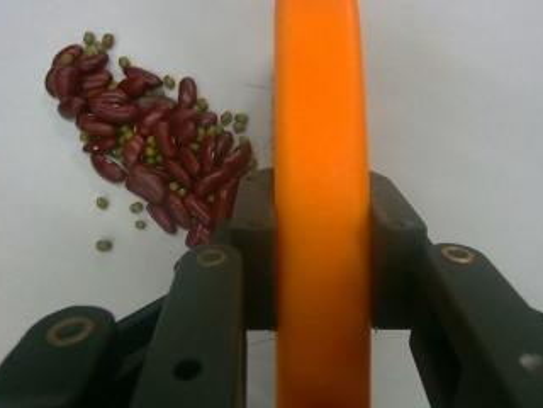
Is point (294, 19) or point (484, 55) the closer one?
point (294, 19)

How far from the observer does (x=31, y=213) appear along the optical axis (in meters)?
0.151

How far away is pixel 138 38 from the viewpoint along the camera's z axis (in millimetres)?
160

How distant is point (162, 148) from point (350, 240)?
9.7cm

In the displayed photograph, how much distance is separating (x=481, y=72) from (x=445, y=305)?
5.70 inches

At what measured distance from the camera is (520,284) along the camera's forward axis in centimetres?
15.3

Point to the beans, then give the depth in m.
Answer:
(146, 184), 0.148 m

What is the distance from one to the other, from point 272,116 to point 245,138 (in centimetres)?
1.5

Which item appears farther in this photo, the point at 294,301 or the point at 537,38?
the point at 537,38

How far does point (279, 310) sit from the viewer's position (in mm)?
77

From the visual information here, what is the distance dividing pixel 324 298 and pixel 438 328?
0.022m

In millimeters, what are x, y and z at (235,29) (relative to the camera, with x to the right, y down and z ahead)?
(-16, -77, 162)

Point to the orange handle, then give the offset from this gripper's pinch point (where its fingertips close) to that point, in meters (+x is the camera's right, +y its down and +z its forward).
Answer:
(319, 128), offset (-0.003, -0.021, -0.040)

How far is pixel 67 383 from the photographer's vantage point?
49 millimetres

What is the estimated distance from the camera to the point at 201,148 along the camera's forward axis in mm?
149

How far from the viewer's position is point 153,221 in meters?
0.152

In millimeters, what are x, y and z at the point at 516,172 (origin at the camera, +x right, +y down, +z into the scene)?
(109, -14, 159)

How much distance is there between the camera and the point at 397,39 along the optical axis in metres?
0.164
